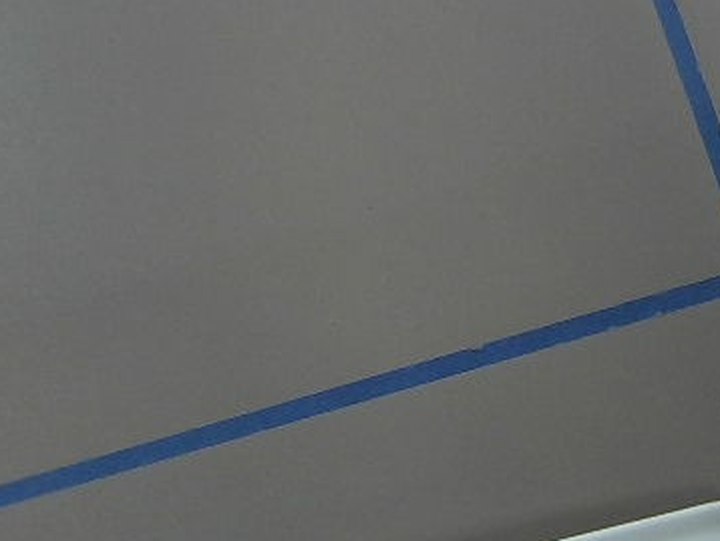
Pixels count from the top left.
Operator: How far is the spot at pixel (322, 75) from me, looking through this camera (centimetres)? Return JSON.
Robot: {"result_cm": 46.5}
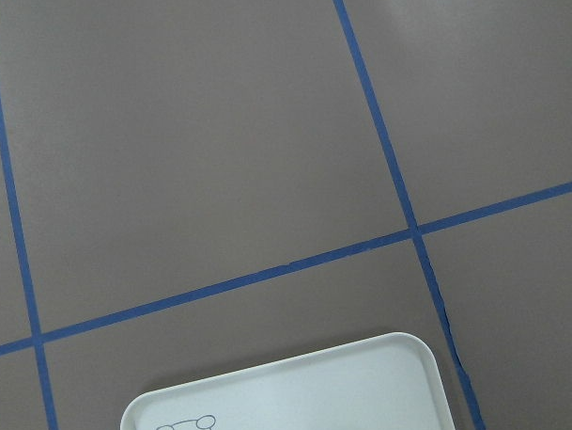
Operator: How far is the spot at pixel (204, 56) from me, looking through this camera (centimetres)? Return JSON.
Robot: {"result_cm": 48.9}
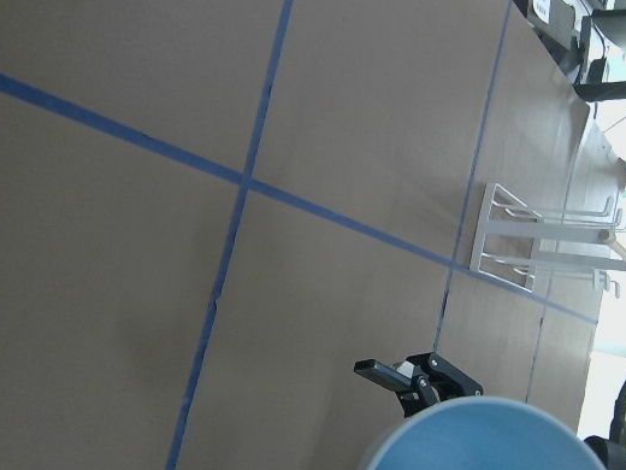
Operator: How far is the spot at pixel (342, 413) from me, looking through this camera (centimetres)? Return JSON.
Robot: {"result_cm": 60.6}
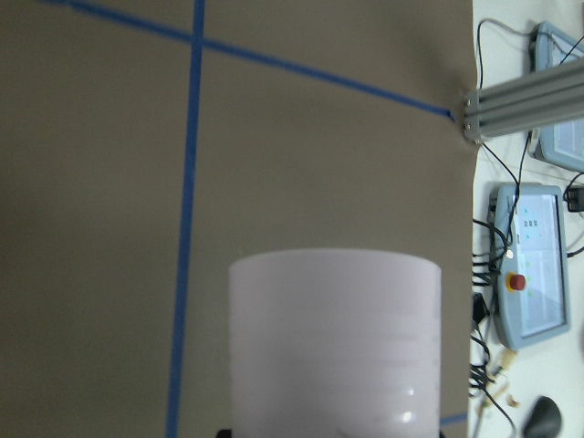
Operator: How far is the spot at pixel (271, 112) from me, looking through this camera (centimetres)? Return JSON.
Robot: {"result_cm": 41.1}
